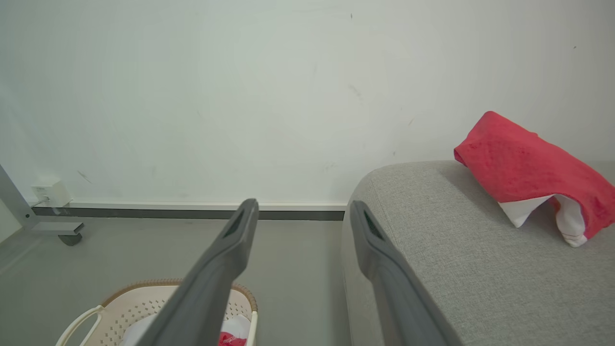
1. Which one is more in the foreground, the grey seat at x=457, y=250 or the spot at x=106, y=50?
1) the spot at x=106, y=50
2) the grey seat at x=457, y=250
2)
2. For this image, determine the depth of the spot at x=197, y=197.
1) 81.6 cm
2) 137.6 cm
1)
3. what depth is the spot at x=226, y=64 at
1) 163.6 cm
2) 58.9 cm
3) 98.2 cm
2)
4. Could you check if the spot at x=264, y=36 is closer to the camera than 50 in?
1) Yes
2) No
1)
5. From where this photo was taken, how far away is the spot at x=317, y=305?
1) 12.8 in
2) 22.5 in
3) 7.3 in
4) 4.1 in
2)
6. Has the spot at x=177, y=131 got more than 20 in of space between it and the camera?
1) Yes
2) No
1)
